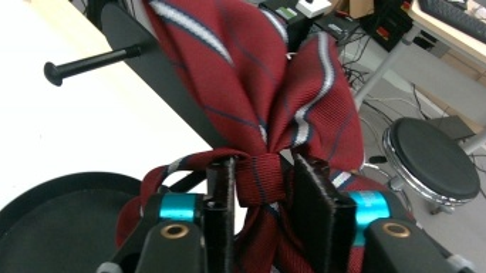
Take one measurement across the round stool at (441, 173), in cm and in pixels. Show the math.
Real size: about 30.3 cm
Edges: (383, 140), (476, 194)
Size in the image = sqrt((476 - 383)^2 + (194 - 140)^2) = 108 px
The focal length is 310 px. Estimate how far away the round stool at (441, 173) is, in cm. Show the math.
Depth = focal length * real size / size in the image = 310 * 30.3 / 108 = 87.0 cm
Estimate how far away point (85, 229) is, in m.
0.266
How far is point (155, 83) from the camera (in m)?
0.130
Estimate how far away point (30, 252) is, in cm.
24.2
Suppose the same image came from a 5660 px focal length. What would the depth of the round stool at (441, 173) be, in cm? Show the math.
Depth = focal length * real size / size in the image = 5660 * 30.3 / 108 = 1587.9 cm
